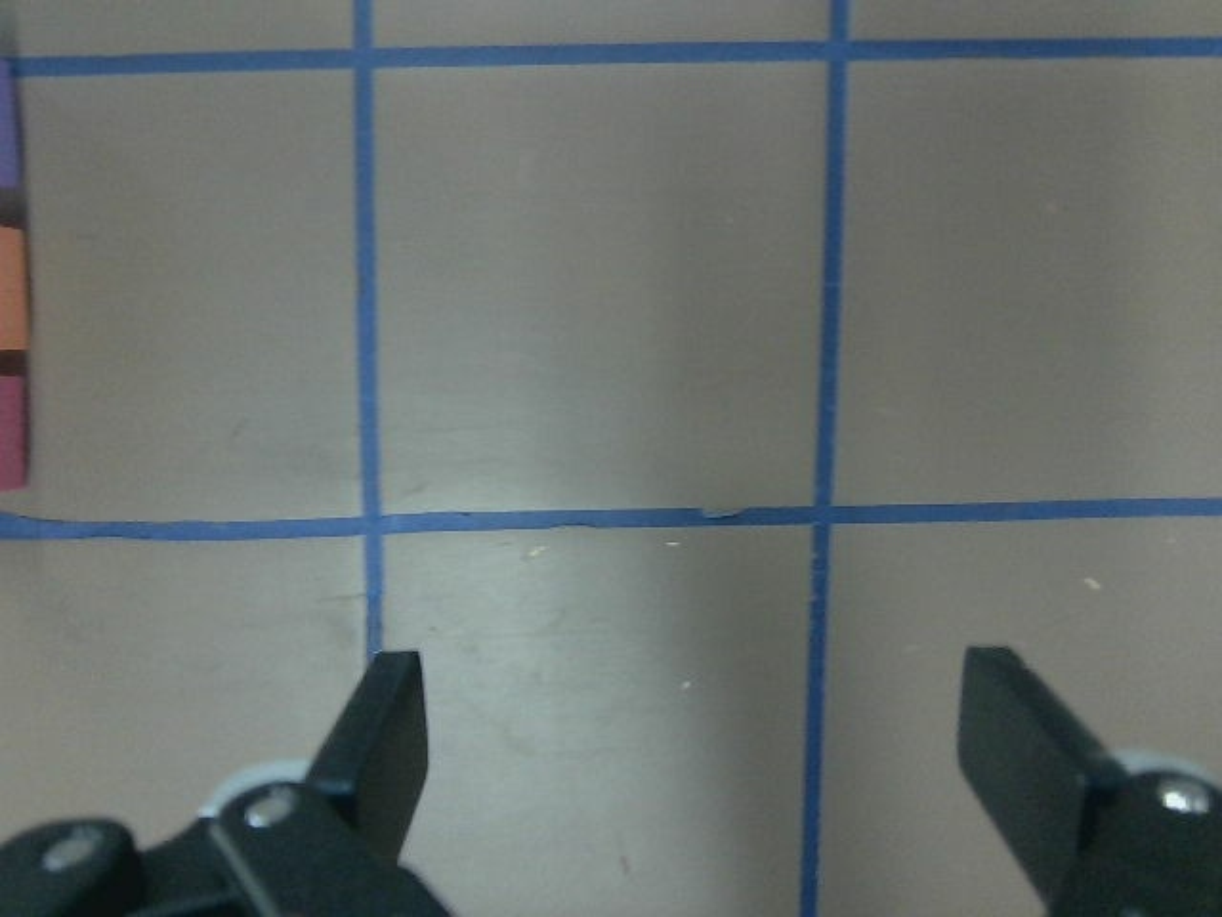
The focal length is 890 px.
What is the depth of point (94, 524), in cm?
47.3
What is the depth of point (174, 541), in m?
0.475
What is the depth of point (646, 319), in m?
0.465
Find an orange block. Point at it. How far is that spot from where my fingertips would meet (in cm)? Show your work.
Where the fingertips would meet: pixel (691, 672), depth ≈ 15.9 cm
Orange block: pixel (14, 287), depth ≈ 45.4 cm
Forward = object depth − fingertip depth = 45.4 − 15.9 = 29.5 cm
Right of the fingertips ≈ -32.4 cm
Down from the fingertips ≈ -12.4 cm
Straight-line distance = √(forward² + right² + down²) = √(29.5² + (-32.4)² + (-12.4)²) = 45.5 cm
